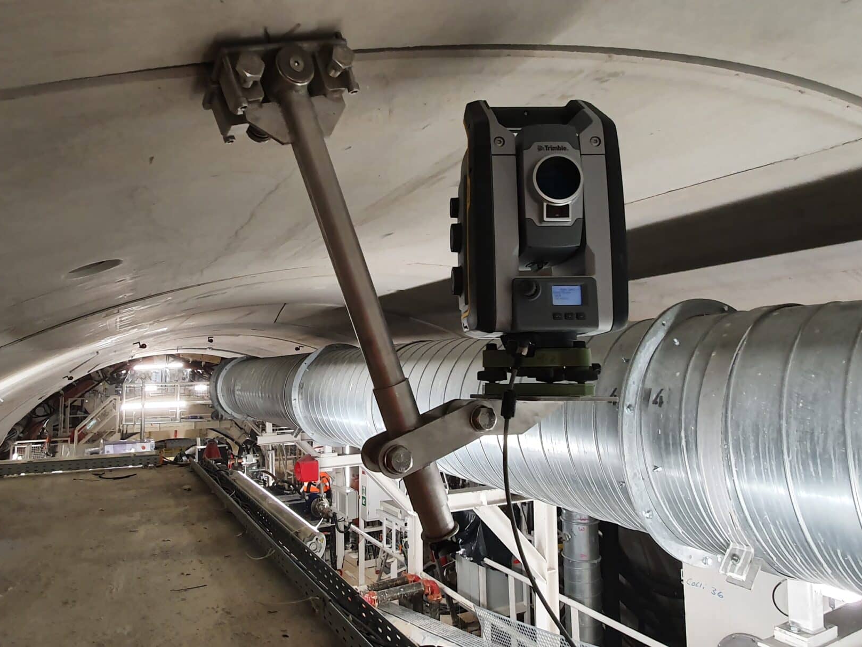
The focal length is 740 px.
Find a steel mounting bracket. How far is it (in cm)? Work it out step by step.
Pixel: (261, 78)
Edges: (203, 103), (352, 70)
Size in the image = √((352 − 203)² + (103 − 70)²) = 153 px
True size ≈ 19.8 cm
Depth = focal length × true size / size in the image = 740 × 19.8 / 153 = 95.8 cm
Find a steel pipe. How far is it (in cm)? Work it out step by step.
Pixel: (356, 283)
Edges: (283, 49), (442, 536)
Size in the image = √((442 − 283)² + (536 − 49)²) = 512 px
True size ≈ 67.8 cm
Depth = focal length × true size / size in the image = 740 × 67.8 / 512 = 98.0 cm
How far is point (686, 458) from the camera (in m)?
1.208
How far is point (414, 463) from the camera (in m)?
0.974
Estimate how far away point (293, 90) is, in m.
0.957
